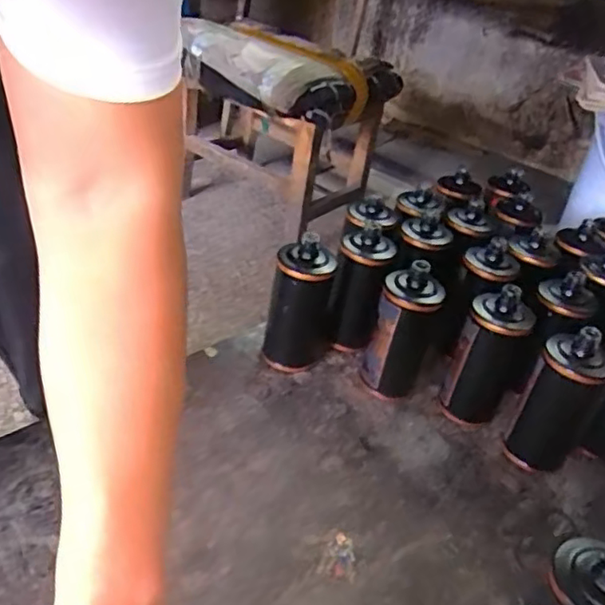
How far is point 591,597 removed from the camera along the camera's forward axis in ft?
1.51

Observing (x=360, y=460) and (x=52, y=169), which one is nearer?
(x=52, y=169)

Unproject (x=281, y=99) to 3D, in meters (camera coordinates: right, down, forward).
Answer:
(-0.038, -0.368, 1.118)

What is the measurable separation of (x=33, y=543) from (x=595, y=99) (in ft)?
3.90

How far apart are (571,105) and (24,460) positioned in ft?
5.75

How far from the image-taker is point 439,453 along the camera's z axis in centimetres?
78.1

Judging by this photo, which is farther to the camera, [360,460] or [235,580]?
[360,460]

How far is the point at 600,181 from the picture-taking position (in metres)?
1.28

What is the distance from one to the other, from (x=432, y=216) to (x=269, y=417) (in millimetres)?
399

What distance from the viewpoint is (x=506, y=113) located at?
190.3 cm

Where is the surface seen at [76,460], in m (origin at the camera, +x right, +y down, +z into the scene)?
(-0.108, 0.075, 0.294)

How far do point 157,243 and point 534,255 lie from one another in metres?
0.74

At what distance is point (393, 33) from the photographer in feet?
6.96

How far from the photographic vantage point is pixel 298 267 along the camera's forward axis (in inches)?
31.02

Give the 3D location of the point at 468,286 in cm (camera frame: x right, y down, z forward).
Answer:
(24.4, -2.3, 90.6)

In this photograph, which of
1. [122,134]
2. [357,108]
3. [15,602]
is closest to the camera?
[122,134]

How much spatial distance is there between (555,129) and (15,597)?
184.4 centimetres

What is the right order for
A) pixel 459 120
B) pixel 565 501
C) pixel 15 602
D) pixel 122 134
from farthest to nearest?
pixel 459 120 → pixel 565 501 → pixel 15 602 → pixel 122 134

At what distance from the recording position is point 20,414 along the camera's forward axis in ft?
2.85

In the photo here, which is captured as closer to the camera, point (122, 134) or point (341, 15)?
point (122, 134)

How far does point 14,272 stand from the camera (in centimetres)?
63.0

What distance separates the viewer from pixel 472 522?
70.7cm

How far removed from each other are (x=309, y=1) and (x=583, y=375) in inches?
77.18
